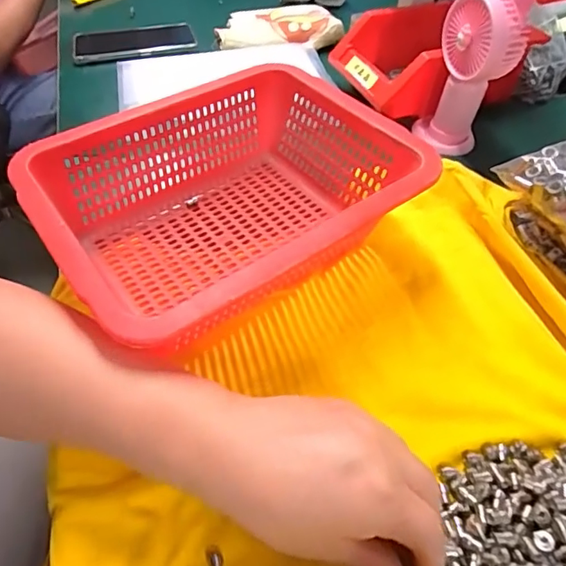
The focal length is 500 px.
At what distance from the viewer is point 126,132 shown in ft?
1.193

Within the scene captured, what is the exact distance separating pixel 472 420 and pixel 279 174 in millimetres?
250

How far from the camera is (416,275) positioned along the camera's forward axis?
40.5 centimetres

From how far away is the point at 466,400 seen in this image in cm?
34.6

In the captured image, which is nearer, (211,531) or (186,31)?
(211,531)

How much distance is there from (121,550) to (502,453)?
0.717 ft

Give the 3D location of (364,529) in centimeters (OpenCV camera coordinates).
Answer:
(3.3, 10.4, 23.9)

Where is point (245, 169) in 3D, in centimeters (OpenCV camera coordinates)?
(-3.6, -10.9, 46.1)

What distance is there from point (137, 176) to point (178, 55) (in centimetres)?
28.8

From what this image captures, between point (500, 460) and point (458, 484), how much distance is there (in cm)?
3.1

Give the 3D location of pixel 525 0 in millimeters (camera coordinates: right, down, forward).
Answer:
(191, -225, 398)

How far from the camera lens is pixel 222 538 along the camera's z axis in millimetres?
282

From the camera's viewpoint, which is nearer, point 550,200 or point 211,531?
point 211,531

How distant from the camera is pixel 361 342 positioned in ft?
1.183

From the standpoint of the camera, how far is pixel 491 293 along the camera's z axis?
15.88 inches

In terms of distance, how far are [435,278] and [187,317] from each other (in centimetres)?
22.4

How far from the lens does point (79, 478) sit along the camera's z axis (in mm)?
287

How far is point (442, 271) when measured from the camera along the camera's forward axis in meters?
0.415

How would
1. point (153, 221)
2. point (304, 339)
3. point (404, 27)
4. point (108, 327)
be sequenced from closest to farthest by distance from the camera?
point (108, 327) < point (304, 339) < point (153, 221) < point (404, 27)

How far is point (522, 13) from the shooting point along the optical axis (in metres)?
0.405

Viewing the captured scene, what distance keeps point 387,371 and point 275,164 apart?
0.217 m

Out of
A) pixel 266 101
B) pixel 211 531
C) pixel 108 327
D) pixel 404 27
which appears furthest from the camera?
pixel 404 27

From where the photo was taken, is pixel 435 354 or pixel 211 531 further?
pixel 435 354
